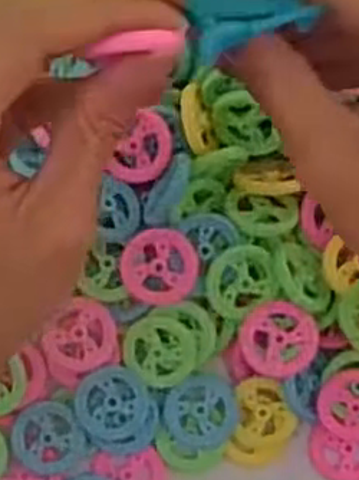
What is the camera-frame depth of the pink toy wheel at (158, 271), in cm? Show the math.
Edges: (118, 267), (200, 267)
Physical size across the line of sight ≈ 3.2 cm
Apparent size = 200 − 118 = 82 px
Focal length ≈ 910 px
Distance from the camera = focal length × physical size ÷ apparent size = 910 × 3.2 ÷ 82 = 35.5 cm
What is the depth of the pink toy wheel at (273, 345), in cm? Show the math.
Edges: (237, 340), (320, 340)
Physical size across the line of sight ≈ 3.3 cm
Apparent size = 320 − 237 = 83 px
Distance from the camera = focal length × physical size ÷ apparent size = 910 × 3.3 ÷ 83 = 36.2 cm
